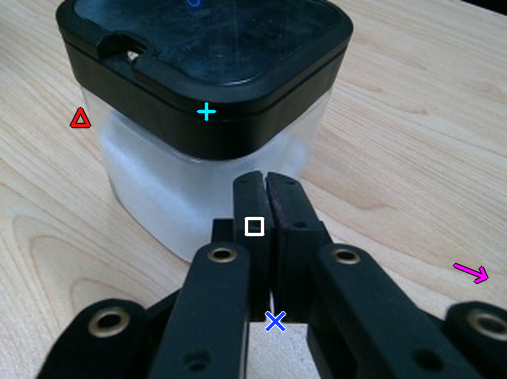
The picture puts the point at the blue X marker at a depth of 13.0 centimetres.
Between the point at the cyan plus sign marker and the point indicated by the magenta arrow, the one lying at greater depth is the point indicated by the magenta arrow.
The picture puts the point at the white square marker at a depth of 7.8 centimetres.
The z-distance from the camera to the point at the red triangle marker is 19.3 centimetres.
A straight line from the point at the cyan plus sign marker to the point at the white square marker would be 3.2 centimetres long.
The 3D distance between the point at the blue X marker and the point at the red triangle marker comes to 15.5 centimetres.
